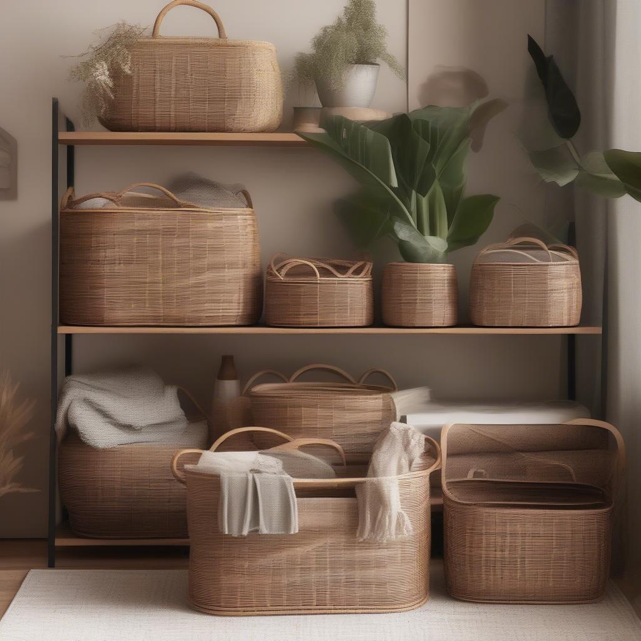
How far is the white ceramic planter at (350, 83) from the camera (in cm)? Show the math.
Opposite edges: (314, 84), (376, 83)
Real span ≈ 19.2 cm
Span in the image = √((376 - 314)² + (84 - 83)²) = 62 px
Focal length ≈ 840 px
Distance from the camera = focal length · real span / span in the image = 840 · 19.2 / 62 = 260.1 cm
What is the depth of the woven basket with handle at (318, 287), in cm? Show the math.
Opposite edges: (264, 291), (373, 291)
Real span ≈ 31.8 cm
Span in the image = 373 - 264 = 109 px
Distance from the camera = focal length · real span / span in the image = 840 · 31.8 / 109 = 245.1 cm
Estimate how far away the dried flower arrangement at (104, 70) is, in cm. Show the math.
Opposite edges: (139, 25), (83, 121)
Real span ≈ 32.3 cm
Span in the image = √((139 - 83)² + (121 - 25)²) = 111 px
Distance from the camera = focal length · real span / span in the image = 840 · 32.3 / 111 = 244.4 cm
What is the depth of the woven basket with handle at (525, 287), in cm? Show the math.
Opposite edges: (469, 281), (581, 281)
Real span ≈ 32.4 cm
Span in the image = 581 - 469 = 112 px
Distance from the camera = focal length · real span / span in the image = 840 · 32.4 / 112 = 243.0 cm
